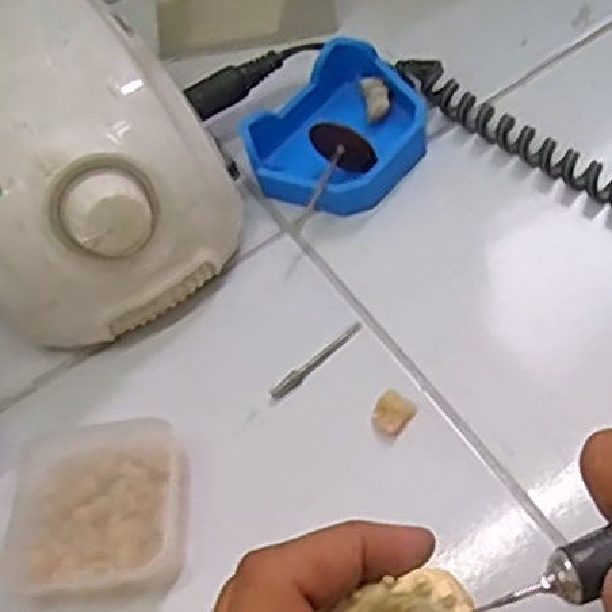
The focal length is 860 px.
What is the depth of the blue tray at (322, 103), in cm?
37.5
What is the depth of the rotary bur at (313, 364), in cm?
32.8
